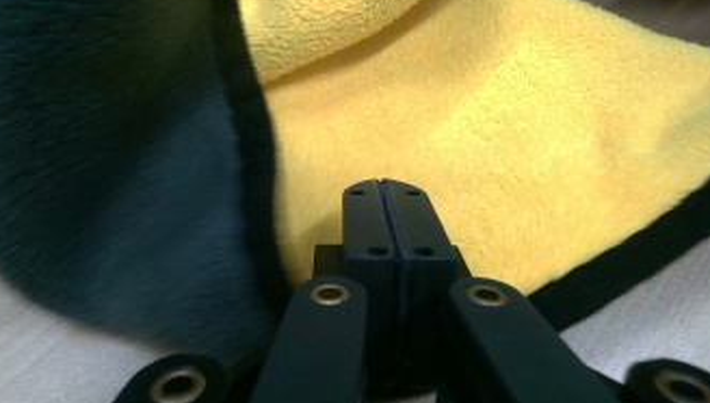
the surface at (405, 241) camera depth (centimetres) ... 8
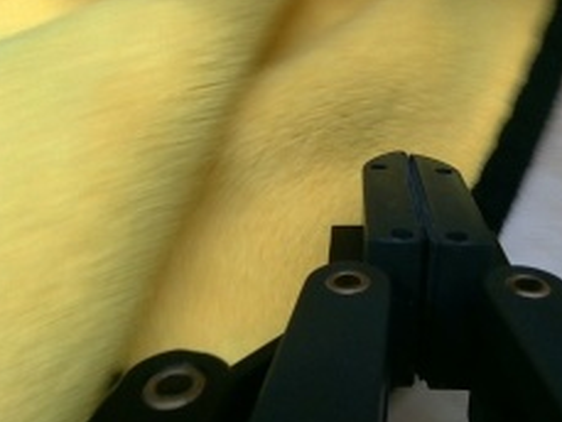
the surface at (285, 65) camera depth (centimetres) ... 13
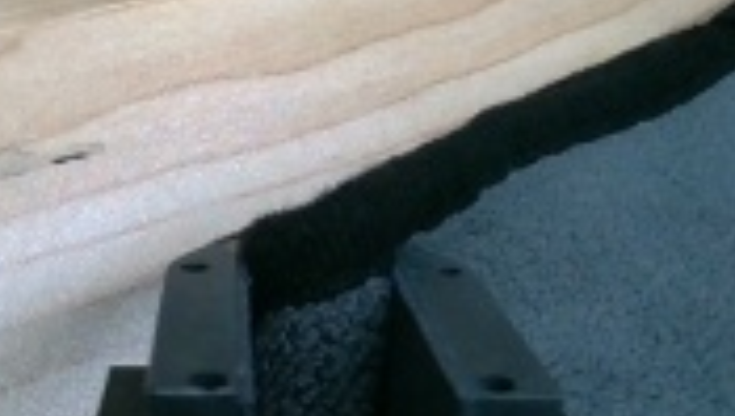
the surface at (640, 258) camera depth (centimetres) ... 14
